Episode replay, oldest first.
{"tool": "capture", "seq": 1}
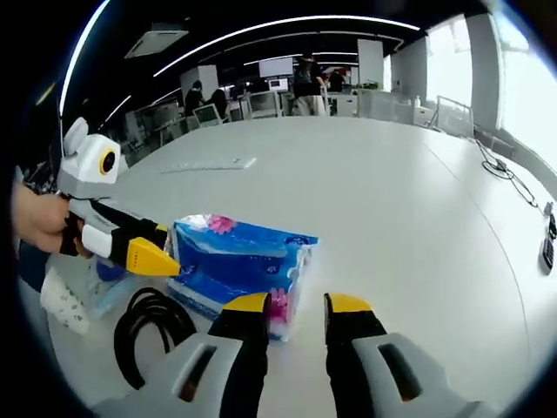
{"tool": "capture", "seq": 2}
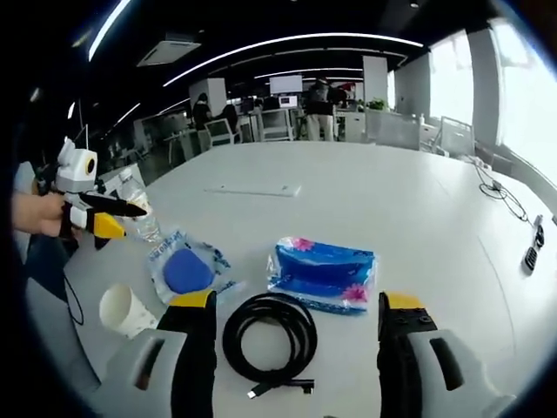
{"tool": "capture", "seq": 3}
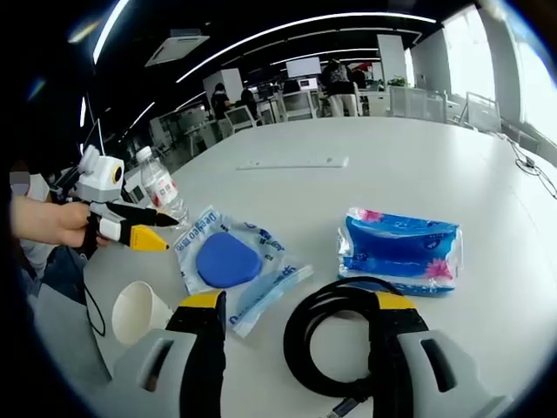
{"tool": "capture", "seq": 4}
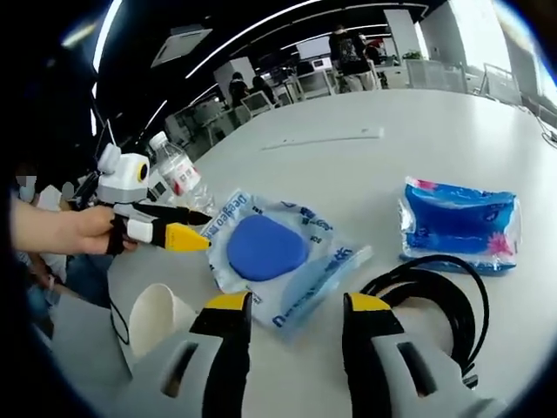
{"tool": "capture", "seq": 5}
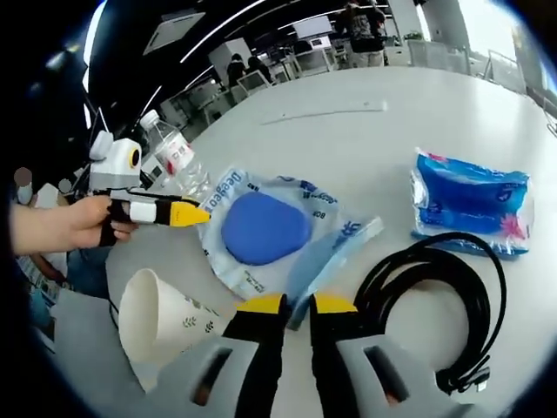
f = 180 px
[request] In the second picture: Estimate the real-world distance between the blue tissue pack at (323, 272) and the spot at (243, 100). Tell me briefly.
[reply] About 384.8 cm, straight-line.
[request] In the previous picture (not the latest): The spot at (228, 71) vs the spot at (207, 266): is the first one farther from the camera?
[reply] Yes
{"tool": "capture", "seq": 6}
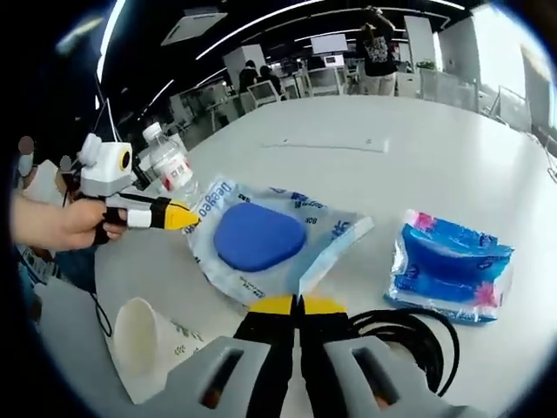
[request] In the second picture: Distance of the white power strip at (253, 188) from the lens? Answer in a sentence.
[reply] I'd say 49.2 cm.
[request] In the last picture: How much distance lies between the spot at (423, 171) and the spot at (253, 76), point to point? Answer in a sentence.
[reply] The distance is about 328.1 cm.
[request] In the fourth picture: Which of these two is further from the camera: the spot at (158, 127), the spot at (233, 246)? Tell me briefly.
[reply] The spot at (158, 127), by depth.
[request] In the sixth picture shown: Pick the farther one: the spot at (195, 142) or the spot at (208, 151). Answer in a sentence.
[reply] I'd go with the spot at (195, 142).
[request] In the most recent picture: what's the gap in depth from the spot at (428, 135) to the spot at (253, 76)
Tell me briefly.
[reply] by 212.6 cm
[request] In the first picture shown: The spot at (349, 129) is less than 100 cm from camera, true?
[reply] Yes
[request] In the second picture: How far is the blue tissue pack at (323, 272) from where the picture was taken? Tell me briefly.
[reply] Somewhere near 22.3 cm.
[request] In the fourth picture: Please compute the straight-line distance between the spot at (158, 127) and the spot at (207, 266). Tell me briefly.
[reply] About 564.5 cm.
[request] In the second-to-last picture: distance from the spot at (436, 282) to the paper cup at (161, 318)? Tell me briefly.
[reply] Best guess: 17.5 cm.
